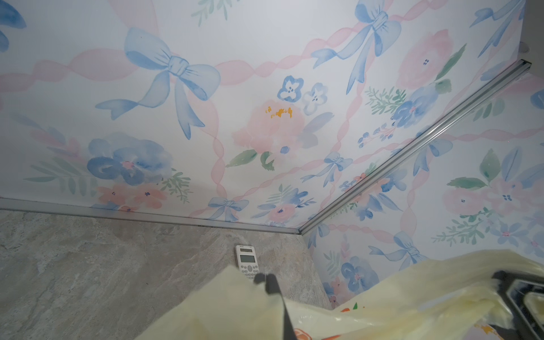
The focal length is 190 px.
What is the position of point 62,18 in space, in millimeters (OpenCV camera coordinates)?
(-258, -184, 239)

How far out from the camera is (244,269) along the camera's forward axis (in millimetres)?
593

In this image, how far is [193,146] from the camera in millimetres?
437

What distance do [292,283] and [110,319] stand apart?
1.792ft

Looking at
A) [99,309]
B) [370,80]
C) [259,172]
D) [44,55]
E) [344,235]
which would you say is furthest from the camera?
[344,235]

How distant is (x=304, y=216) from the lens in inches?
36.54

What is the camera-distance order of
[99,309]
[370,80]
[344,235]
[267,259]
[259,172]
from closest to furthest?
[99,309], [370,80], [259,172], [267,259], [344,235]

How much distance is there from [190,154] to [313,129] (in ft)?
1.081

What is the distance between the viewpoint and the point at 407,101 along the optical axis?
574 millimetres

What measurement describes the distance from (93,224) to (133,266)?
12.4 cm

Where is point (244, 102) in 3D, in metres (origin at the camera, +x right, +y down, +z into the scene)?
(-0.050, -0.144, 0.404)

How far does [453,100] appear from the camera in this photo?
63.8cm

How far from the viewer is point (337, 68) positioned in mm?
424

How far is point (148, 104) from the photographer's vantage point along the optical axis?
0.343 metres

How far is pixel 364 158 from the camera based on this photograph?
72.5cm

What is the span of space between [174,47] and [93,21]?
0.313 ft

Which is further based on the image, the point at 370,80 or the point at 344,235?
the point at 344,235

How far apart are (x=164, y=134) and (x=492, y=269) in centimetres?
47.9

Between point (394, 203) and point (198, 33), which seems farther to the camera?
point (394, 203)

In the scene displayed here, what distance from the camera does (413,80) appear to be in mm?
522

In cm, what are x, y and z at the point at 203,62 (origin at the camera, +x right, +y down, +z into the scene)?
(-11.0, -18.1, 32.7)

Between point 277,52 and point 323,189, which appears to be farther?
point 323,189

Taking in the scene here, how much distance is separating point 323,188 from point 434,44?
1.684 feet
